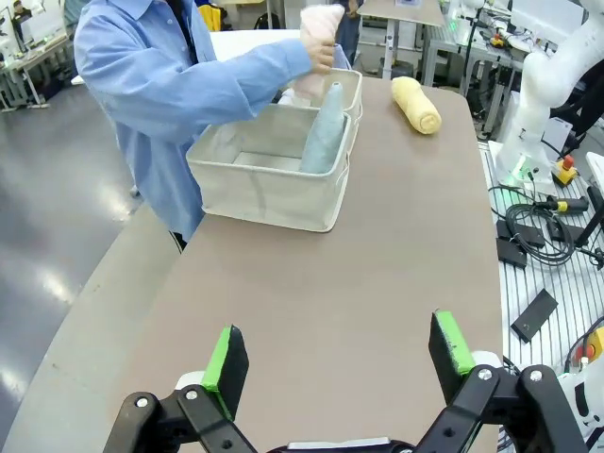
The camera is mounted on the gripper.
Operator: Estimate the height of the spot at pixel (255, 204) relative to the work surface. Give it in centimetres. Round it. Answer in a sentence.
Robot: It's 5 cm up.
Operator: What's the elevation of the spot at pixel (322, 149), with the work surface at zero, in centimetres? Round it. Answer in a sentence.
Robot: It's 11 cm up.
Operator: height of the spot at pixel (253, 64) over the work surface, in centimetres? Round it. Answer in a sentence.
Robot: Its height is 28 cm.
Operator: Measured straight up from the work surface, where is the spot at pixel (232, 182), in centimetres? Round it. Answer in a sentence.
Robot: It's 10 cm up.
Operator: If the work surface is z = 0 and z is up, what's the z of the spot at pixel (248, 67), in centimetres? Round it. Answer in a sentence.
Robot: Its height is 28 cm.
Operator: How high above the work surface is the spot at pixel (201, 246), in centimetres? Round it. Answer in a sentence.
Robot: Its height is 0 cm.
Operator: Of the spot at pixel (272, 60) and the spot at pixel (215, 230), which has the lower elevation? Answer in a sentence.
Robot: It's the spot at pixel (215, 230).
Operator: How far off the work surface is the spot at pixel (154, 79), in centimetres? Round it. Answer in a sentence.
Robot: Its height is 30 cm.
